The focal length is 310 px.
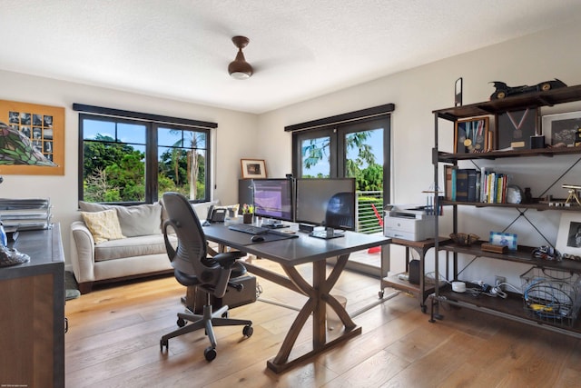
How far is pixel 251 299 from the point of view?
2836 millimetres

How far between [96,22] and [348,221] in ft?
7.82

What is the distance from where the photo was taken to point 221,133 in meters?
5.05

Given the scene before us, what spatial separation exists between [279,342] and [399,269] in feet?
5.95

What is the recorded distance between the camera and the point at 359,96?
3.83 m

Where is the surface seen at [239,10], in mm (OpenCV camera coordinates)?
(-361, -1290, 2191)

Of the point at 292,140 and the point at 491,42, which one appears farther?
the point at 292,140

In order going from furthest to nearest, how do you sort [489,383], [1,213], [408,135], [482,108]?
[408,135] > [482,108] > [1,213] > [489,383]

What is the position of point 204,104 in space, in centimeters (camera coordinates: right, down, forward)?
(-132, -139, 480)

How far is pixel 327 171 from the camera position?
4.36 m

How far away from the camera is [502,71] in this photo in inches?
106

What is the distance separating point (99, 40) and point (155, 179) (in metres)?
2.09

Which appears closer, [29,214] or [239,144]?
[29,214]

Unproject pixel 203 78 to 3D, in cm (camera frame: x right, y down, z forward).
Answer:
(-102, -135, 365)

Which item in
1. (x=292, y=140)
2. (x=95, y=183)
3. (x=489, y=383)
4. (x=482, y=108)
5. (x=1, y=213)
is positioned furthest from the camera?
(x=292, y=140)

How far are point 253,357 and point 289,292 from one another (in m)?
1.20

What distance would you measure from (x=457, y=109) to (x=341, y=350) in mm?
2036

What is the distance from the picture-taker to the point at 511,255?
227cm

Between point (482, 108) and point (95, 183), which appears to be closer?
point (482, 108)

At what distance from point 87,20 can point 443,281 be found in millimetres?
3627

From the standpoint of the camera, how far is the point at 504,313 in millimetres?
2232

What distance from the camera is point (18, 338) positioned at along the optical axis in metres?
1.07

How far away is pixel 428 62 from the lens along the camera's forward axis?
3.14 m
